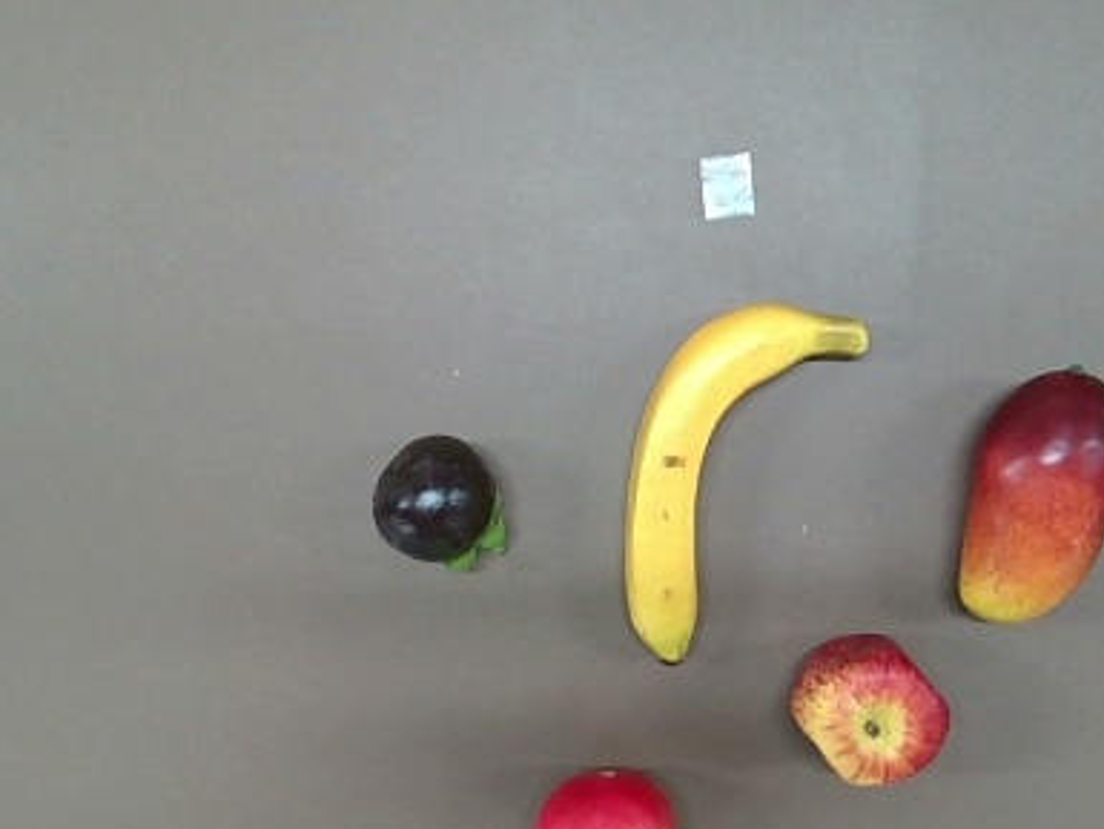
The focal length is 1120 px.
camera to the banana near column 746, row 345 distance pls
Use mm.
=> 525 mm
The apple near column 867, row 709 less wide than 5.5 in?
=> yes
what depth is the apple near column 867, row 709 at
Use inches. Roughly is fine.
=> 21 in
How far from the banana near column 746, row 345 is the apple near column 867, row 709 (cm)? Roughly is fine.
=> 18 cm
